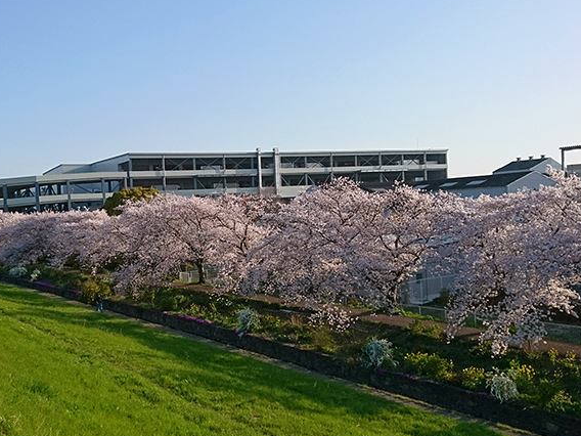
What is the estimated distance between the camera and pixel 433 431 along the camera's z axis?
1237cm

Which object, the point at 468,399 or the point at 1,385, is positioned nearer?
the point at 1,385

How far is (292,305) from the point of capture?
2425 cm

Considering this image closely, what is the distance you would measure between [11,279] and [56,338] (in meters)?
22.8

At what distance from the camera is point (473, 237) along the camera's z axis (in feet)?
61.8

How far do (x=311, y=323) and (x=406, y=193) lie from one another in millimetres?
6827

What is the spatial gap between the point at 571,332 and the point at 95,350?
1514 cm

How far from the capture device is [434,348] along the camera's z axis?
1721 cm

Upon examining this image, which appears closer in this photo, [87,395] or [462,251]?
[87,395]

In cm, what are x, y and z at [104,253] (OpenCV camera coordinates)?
(-1195, 228, 3419)

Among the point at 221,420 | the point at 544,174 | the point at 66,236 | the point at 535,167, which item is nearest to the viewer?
the point at 221,420

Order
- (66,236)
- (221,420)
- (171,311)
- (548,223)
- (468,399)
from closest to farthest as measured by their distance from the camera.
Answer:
(221,420), (468,399), (548,223), (171,311), (66,236)

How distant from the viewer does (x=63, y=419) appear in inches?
362

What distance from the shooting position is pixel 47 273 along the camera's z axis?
37.8 meters

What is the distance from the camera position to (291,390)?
1483cm

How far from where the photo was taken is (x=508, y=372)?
14.4 m

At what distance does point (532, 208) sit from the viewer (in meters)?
18.1

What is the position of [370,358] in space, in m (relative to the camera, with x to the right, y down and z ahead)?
(2.41, 4.25, 16.35)

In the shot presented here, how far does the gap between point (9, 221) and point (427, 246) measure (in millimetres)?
41438

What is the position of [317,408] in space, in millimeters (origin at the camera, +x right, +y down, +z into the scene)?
(669, 4752, 13391)

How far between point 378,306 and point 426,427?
8.70m

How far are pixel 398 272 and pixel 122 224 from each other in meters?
19.2

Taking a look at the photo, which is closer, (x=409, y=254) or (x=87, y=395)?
(x=87, y=395)
